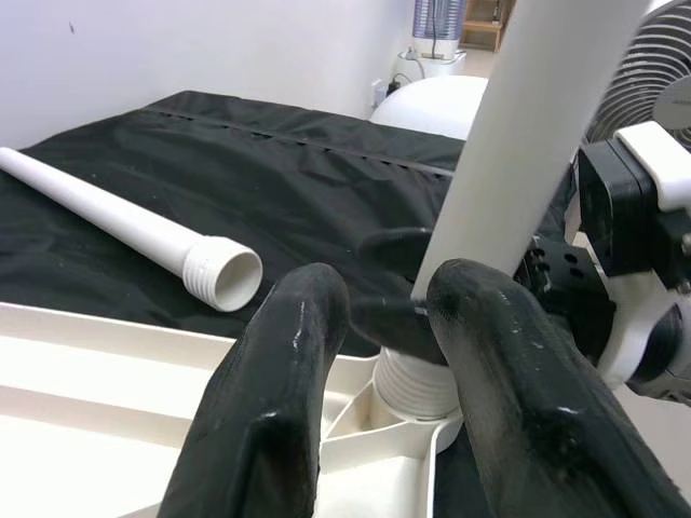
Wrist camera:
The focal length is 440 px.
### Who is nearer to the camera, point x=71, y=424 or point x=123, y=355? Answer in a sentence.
That would be point x=71, y=424.

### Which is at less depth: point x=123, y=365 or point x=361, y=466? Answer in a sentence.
Point x=361, y=466 is nearer.

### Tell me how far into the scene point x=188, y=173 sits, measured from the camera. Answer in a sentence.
The depth is 17.5 in.

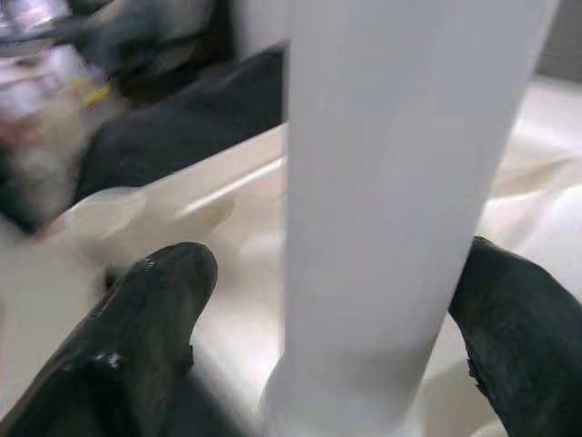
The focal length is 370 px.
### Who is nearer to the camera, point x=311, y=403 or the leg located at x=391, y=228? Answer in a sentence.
That would be the leg located at x=391, y=228.

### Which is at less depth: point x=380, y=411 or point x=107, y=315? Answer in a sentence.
Point x=107, y=315 is nearer.

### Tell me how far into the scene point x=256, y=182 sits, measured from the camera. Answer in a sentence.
The depth is 11.0 in.

